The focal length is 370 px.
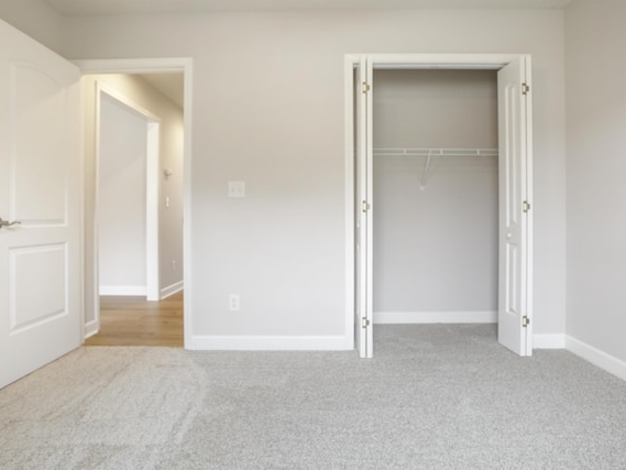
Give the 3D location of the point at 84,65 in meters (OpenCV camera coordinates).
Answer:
(-1.75, -1.29, 2.81)

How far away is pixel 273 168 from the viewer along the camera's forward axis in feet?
9.16

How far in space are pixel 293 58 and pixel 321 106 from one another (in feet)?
1.37

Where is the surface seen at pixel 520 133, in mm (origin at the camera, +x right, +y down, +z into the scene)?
(1449, -705, 2585)

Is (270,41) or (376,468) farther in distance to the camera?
(270,41)

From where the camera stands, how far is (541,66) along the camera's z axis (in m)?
2.79

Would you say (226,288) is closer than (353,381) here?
No

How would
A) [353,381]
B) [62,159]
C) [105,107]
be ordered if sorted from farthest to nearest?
[105,107] → [62,159] → [353,381]

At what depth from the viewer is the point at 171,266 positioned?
4.99m

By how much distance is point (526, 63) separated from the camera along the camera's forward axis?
259 centimetres

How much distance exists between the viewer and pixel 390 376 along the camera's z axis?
2274mm

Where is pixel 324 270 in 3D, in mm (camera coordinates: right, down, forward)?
(82, 266, 2793)

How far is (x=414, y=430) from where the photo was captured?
168 cm

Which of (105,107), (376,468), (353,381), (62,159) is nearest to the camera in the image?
(376,468)

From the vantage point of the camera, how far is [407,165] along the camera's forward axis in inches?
139

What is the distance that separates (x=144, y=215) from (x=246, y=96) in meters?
3.01

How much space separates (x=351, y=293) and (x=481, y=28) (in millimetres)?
2212

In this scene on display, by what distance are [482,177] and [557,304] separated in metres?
1.30

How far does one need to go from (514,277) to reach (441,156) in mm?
1343

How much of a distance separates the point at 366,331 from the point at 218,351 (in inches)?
43.7

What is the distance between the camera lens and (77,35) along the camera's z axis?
2.82m

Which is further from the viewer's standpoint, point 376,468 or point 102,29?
point 102,29

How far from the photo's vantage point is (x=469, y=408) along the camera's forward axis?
6.16ft
